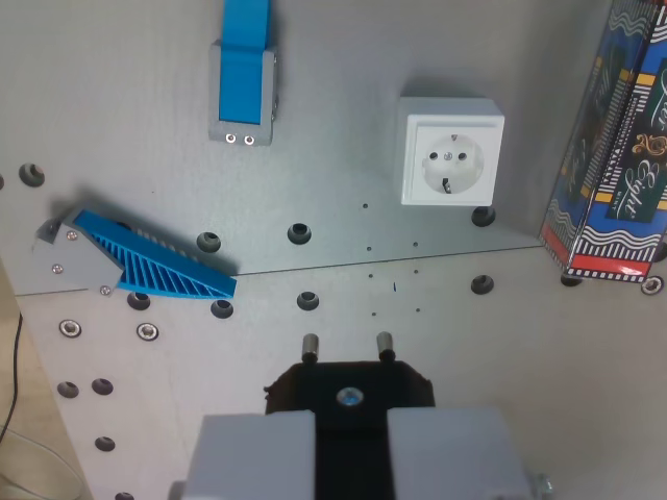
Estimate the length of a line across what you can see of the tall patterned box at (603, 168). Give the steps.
True span ≈ 16.2 cm
Edge pixels: (603, 34), (603, 278)
Span in pixels = 278 − 34 = 244 px
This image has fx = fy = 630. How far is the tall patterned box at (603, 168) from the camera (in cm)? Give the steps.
Distance = focal length × true span / span in pixels = 630 × 16.2 / 244 = 41.8 cm
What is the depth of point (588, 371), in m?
0.550
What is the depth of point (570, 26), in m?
0.416
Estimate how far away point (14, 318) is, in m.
1.658
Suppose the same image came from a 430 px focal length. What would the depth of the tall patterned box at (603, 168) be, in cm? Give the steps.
Distance = focal length × true span / span in pixels = 430 × 16.2 / 244 = 28.5 cm
